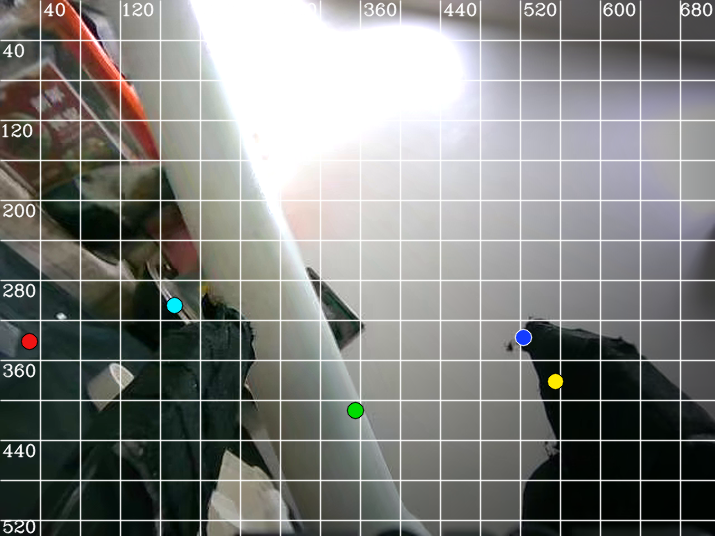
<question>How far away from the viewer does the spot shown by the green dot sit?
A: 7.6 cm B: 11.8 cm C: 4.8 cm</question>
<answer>B</answer>
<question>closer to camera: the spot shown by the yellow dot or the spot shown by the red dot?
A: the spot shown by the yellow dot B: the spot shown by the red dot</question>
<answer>A</answer>
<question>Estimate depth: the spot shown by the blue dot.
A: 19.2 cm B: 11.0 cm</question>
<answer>B</answer>
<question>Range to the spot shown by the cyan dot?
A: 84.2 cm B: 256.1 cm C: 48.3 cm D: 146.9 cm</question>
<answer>A</answer>
